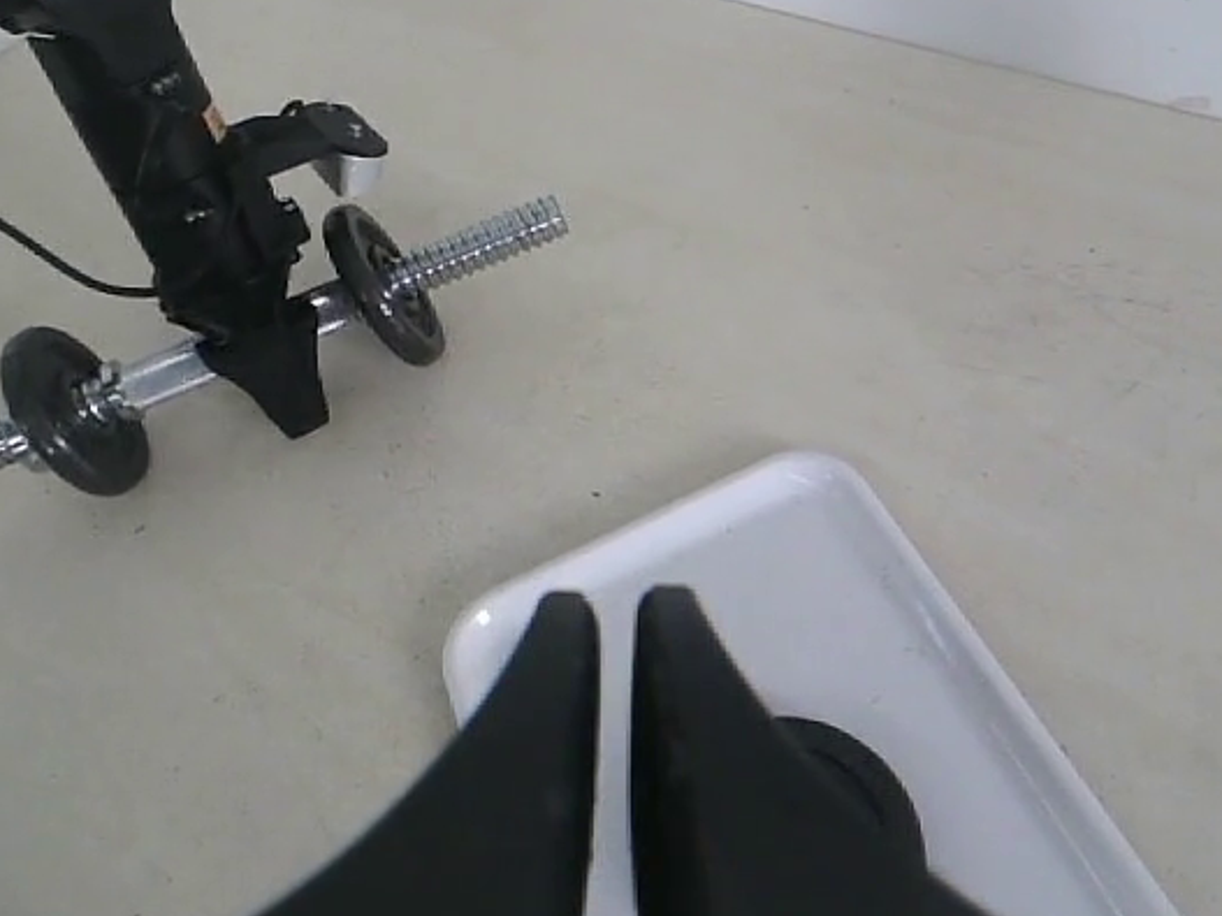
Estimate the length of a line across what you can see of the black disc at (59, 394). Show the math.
Actual size ≈ 8.6 cm
Edge pixels: (21, 335), (123, 493)
Size in the image = √((123 - 21)² + (493 - 335)²) = 188 px
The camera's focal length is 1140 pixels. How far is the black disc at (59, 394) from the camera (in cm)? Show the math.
Distance from the camera = focal length × actual size / size in the image = 1140 × 8.6 / 188 = 52.1 cm
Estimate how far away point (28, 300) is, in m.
0.720
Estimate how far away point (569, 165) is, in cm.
70.2
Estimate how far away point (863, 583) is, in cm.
47.8
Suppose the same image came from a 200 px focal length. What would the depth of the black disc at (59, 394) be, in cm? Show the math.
Distance from the camera = focal length × actual size / size in the image = 200 × 8.6 / 188 = 9.1 cm
